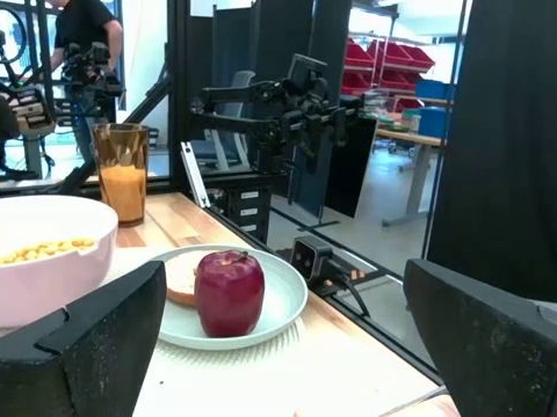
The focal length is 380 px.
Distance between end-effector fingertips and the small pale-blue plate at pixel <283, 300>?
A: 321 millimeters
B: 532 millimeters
A
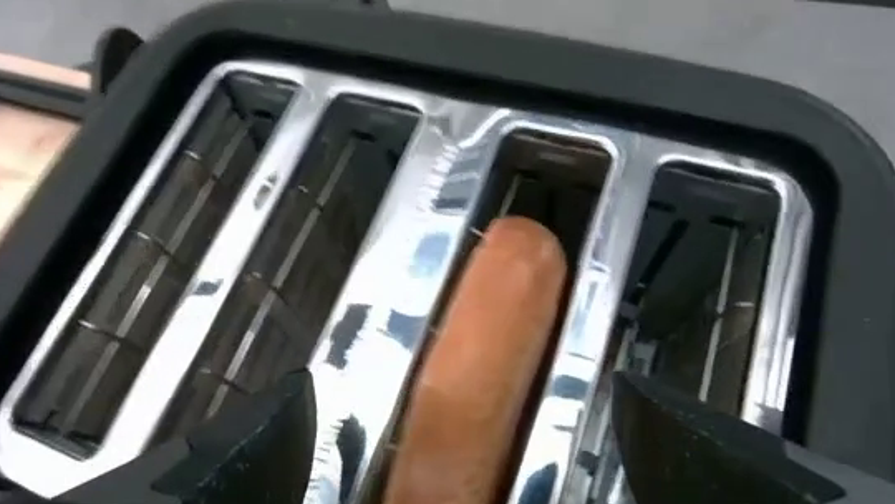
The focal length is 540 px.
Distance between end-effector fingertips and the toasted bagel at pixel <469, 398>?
4 millimeters
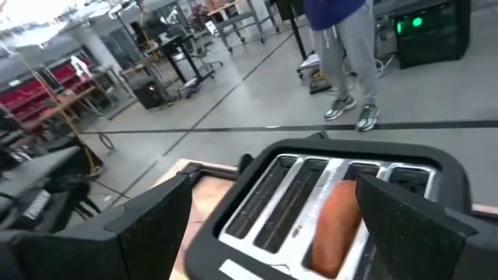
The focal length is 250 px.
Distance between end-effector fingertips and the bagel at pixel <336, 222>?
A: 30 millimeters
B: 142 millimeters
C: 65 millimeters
B
